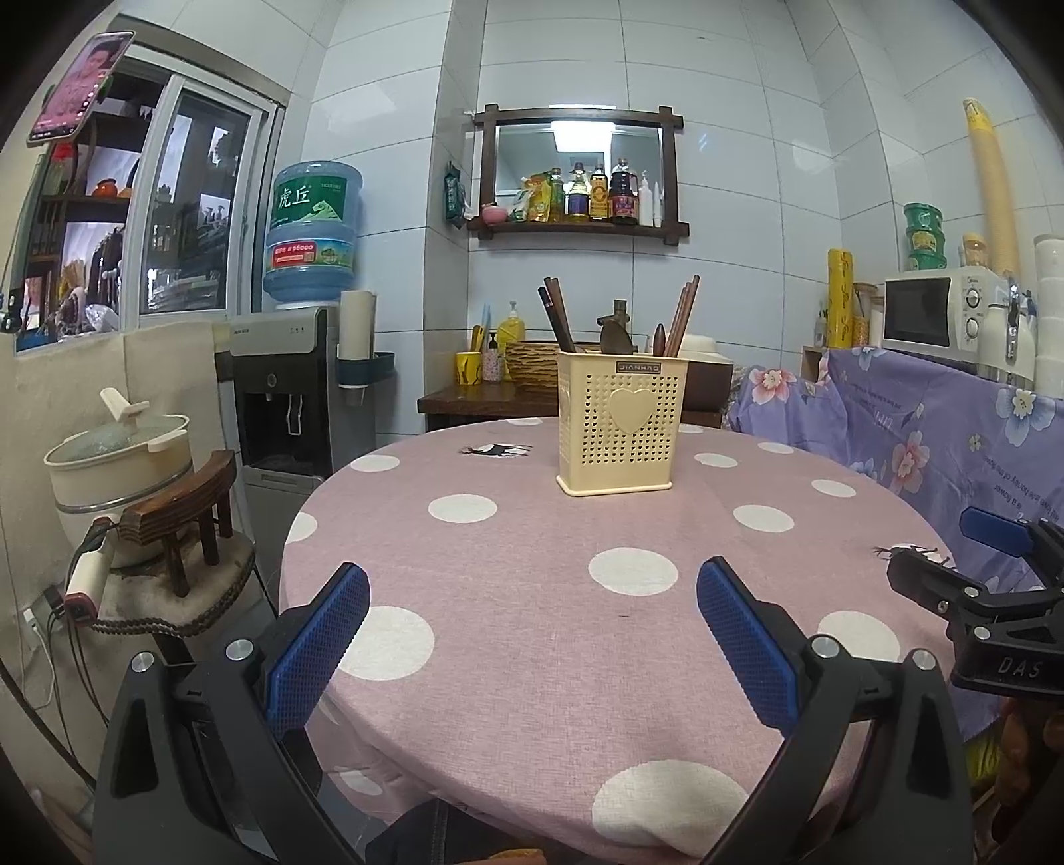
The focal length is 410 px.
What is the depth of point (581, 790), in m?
0.127
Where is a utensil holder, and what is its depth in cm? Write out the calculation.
Pixel: (621, 433)
Opposite edges: (623, 356), (623, 492)
Apparent size = 492 − 356 = 136 px
Real size ≈ 15.1 cm
Distance from the camera = focal length × real size / apparent size = 410 × 15.1 / 136 = 45.5 cm
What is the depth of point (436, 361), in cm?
117.0
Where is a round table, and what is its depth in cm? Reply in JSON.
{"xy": [532, 631], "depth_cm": 23.5}
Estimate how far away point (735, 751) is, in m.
0.136
